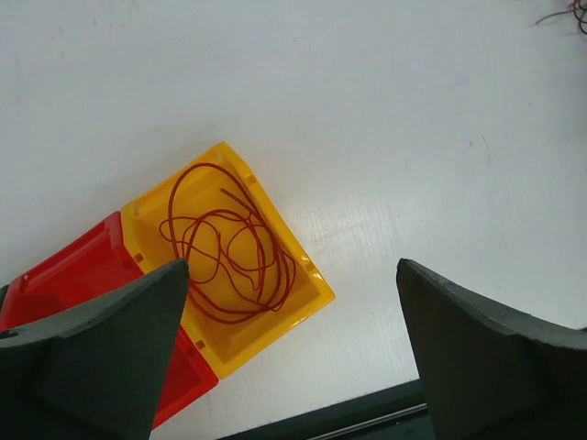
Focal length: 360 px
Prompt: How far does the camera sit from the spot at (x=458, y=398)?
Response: 94 millimetres.

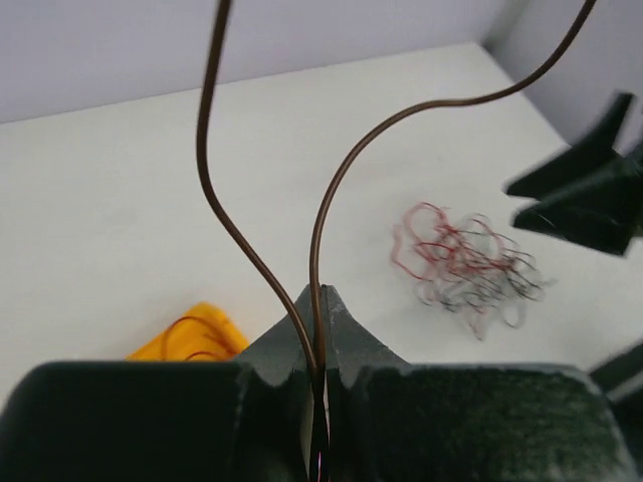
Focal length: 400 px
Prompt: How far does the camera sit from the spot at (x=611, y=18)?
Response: 712 millimetres.

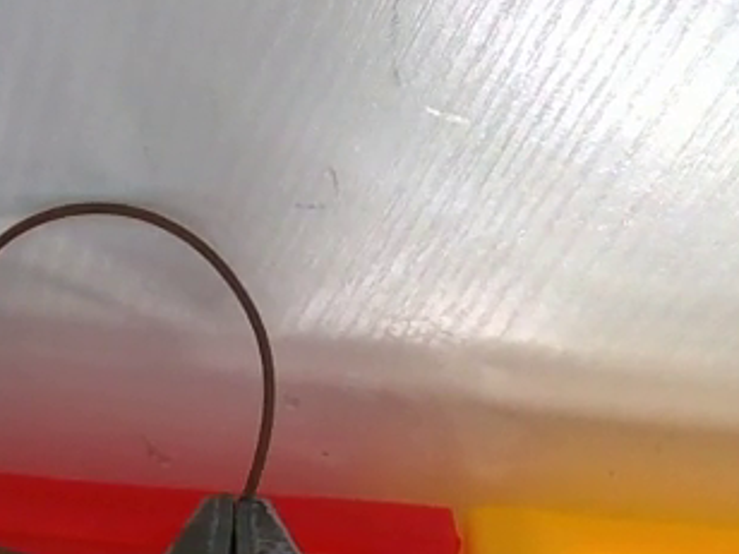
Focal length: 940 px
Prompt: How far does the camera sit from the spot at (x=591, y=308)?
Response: 174 millimetres.

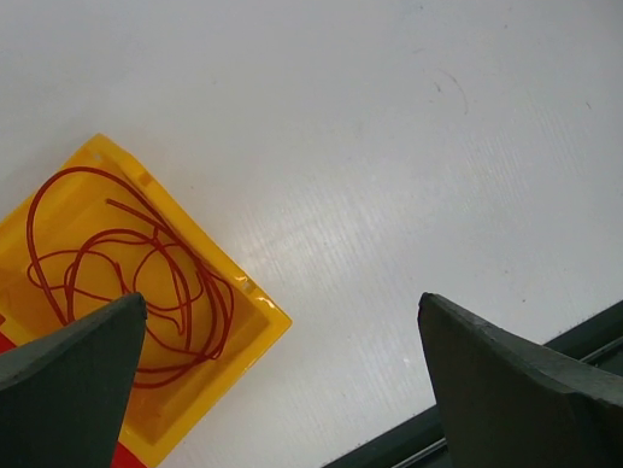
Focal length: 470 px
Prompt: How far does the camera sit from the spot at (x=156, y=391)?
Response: 321 millimetres.

